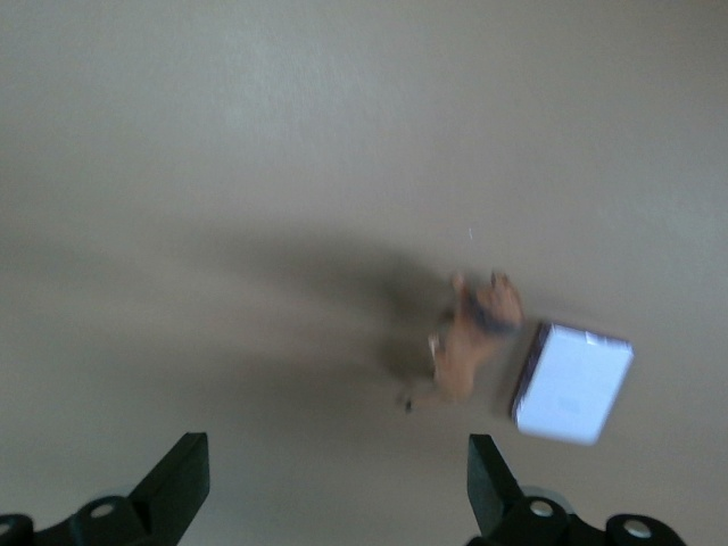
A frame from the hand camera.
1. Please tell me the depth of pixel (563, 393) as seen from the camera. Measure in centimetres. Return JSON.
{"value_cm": 33.8}
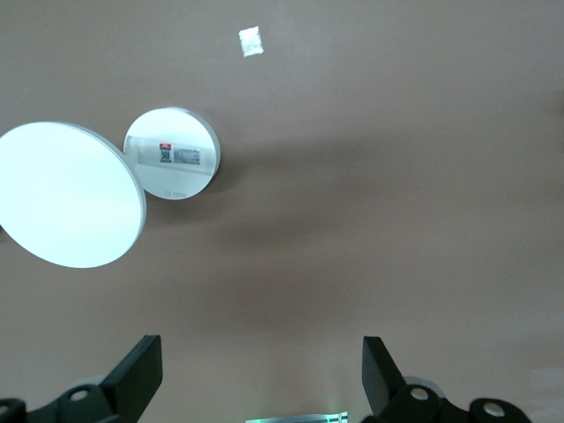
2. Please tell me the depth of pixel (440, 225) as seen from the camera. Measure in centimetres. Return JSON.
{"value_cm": 51.7}
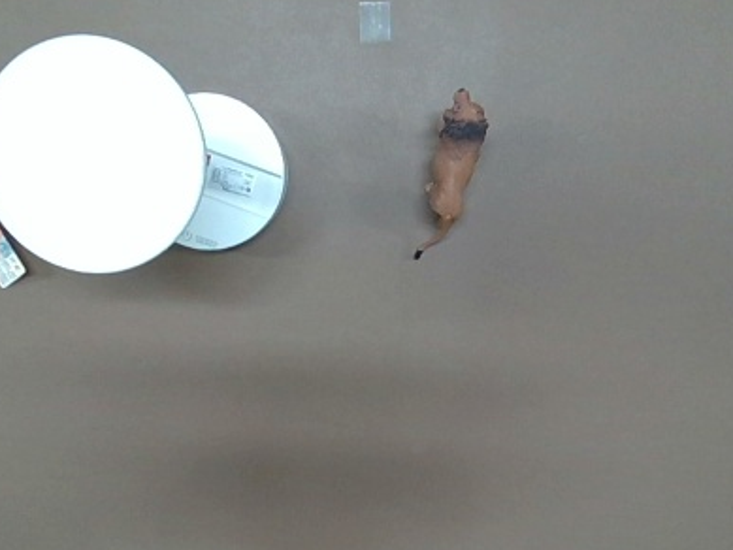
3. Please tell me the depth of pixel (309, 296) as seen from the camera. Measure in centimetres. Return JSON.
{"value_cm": 60.4}
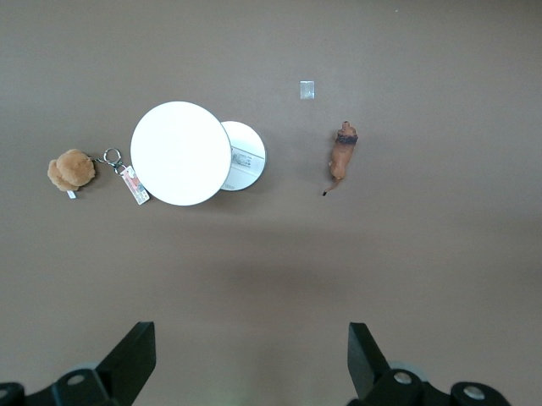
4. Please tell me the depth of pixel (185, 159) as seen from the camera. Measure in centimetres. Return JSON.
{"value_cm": 37.1}
